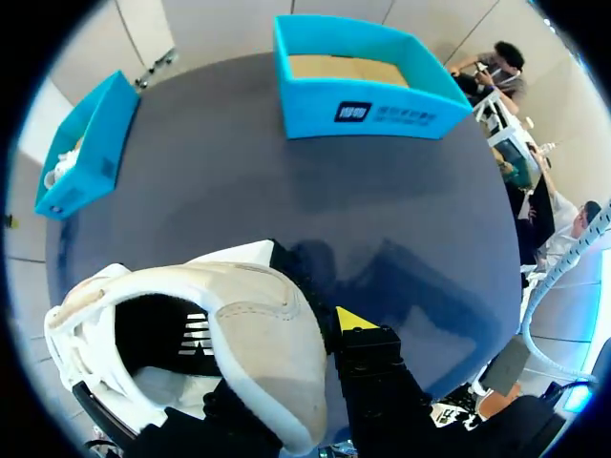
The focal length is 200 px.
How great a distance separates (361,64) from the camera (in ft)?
1.294

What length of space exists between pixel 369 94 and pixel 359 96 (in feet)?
0.054

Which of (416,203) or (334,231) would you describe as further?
(416,203)

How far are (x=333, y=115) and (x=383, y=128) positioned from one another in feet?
0.378

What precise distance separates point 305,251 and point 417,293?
0.220 meters

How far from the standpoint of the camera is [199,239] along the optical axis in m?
0.285

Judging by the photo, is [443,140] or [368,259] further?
[443,140]

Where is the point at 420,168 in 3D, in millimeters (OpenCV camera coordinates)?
(215, -141, 370)

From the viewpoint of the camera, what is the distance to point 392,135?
0.365 meters

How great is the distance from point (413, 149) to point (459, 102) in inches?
6.63

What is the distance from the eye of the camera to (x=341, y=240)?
1.053 ft

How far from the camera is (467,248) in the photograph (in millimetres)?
365

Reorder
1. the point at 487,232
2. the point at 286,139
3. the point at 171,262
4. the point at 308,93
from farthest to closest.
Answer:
the point at 487,232 > the point at 286,139 > the point at 171,262 > the point at 308,93

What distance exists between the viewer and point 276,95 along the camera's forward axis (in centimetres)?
34.4

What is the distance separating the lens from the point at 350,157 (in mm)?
346

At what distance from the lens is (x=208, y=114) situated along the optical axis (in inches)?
12.43

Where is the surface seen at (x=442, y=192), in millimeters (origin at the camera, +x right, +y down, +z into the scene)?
(270, -93, 372)
